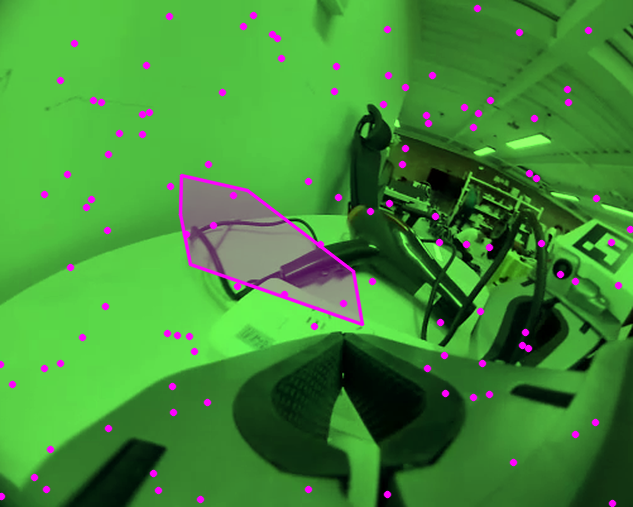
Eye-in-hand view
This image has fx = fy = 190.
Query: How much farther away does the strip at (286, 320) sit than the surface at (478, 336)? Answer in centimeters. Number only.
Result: 5.3
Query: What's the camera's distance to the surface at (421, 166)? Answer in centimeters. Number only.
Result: 349.8
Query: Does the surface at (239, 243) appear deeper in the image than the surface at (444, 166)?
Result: Nope.
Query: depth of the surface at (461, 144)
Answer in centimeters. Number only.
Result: 311.2
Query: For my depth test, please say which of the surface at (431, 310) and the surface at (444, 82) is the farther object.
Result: surface at (444, 82)
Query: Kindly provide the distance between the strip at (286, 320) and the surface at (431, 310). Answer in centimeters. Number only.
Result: 17.9
